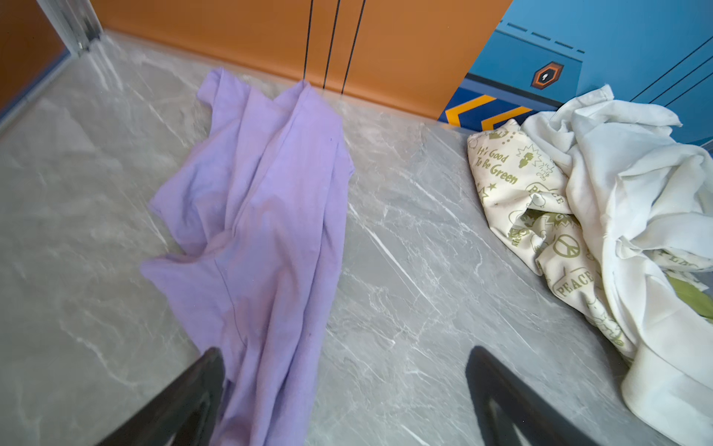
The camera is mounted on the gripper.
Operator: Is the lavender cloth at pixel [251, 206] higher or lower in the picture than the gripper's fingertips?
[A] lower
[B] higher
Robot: B
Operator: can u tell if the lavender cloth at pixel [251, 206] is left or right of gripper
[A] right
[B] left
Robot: B
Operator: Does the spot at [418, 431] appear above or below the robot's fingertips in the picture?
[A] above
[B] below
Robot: B
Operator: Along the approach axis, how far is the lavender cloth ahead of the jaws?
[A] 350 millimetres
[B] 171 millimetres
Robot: B
